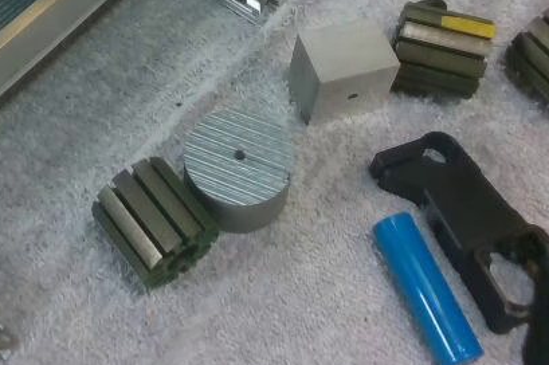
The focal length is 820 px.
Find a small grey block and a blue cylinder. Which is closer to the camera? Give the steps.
Small grey block: at (345, 65), depth ≈ 36.5 cm
Blue cylinder: at (450, 334), depth ≈ 32.3 cm
Comparison: 32.3 < 36.5
Answer: blue cylinder
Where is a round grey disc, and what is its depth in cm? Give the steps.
Position in the image: (238, 159)
Edge pixels: (222, 228), (249, 115)
Apparent size = √((249 - 222)² + (228 - 115)²) = 116 px
Physical size ≈ 5.1 cm
Depth = focal length × physical size / apparent size = 820 × 5.1 / 116 = 36.1 cm
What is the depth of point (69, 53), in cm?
41.0
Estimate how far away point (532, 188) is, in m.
0.372
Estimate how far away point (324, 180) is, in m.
0.373
